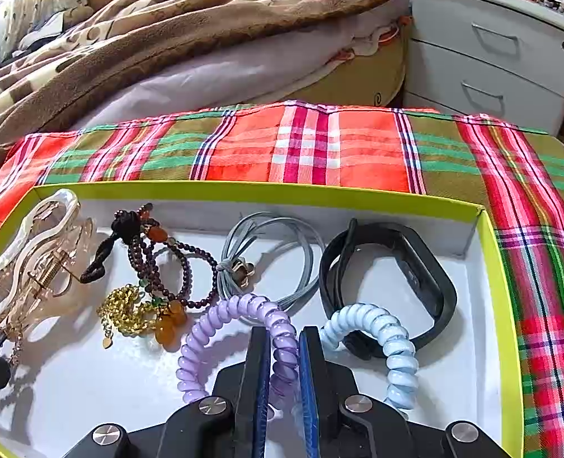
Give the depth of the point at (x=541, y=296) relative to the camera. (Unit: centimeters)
13.7
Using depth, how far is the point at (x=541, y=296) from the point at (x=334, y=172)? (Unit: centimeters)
13.9
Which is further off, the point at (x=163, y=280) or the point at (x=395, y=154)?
point at (x=395, y=154)
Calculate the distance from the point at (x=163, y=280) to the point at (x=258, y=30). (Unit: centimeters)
45.6
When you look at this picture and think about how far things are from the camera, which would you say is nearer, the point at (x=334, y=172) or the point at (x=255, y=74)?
point at (x=334, y=172)
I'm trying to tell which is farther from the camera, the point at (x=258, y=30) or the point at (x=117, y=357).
point at (x=258, y=30)
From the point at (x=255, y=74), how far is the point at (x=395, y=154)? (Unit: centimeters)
37.0
